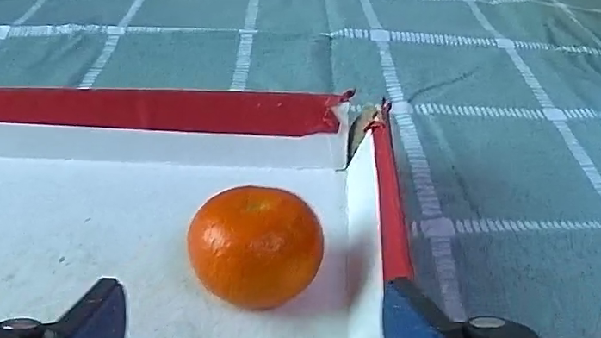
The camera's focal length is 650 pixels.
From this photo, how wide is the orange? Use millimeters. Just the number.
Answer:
44
